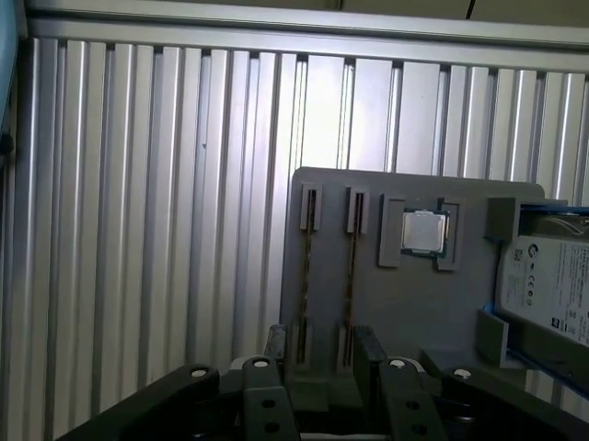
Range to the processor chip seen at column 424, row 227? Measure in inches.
11.3 in

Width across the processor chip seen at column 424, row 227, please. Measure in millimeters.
33 mm

